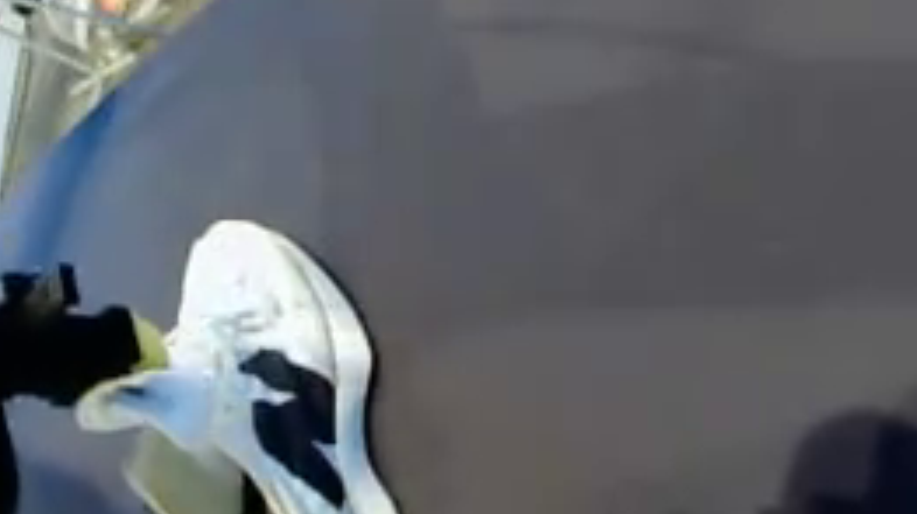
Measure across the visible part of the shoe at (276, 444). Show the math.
True span ≈ 13.5 cm
Opposite edges: (150, 503), (365, 403)
Span in pixels = √((365 − 150)² + (503 − 403)²) = 237 px
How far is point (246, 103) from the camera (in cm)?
58.2
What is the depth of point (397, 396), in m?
0.420
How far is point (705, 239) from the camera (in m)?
0.324
